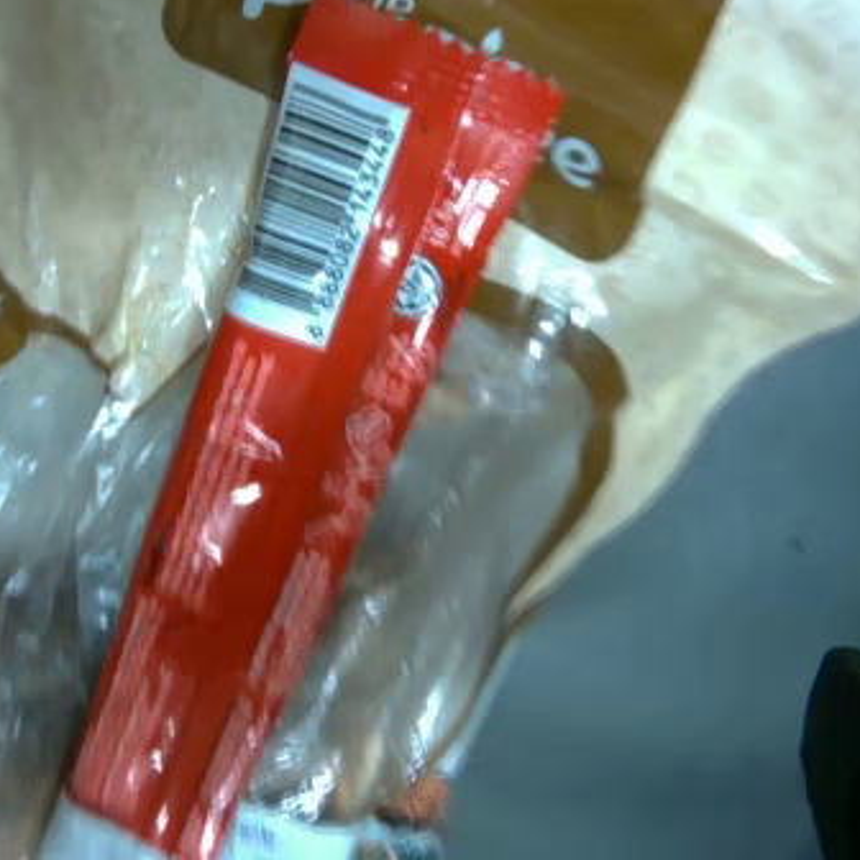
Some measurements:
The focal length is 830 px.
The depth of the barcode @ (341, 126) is 11.5 cm.
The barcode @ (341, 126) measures 1.6 cm across.
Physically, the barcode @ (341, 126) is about 3.5 cm in length.
